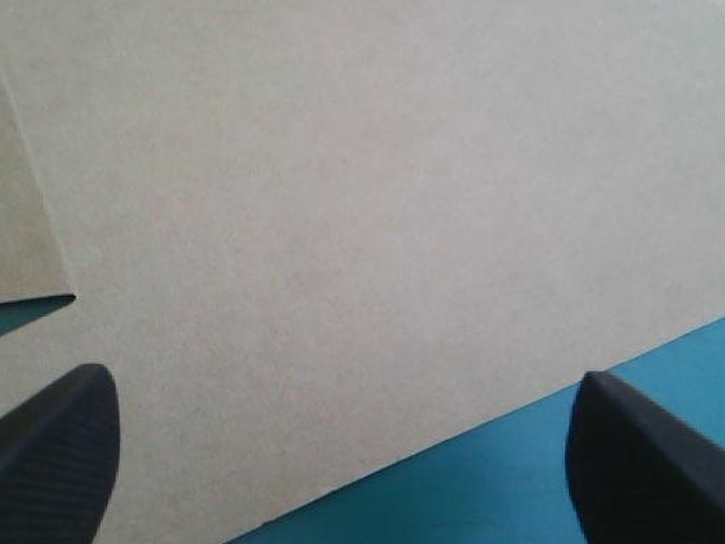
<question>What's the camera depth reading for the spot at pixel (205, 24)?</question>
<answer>0.268 metres</answer>
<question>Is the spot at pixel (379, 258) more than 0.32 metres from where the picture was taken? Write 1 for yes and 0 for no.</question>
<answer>0</answer>
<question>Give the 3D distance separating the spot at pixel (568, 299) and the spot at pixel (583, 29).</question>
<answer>0.105 metres</answer>
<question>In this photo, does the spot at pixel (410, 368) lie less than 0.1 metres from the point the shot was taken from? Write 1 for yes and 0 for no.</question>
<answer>0</answer>
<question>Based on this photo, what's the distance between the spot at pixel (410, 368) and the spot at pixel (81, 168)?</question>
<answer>0.145 metres</answer>
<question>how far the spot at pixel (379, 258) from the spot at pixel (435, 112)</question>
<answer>0.061 metres</answer>
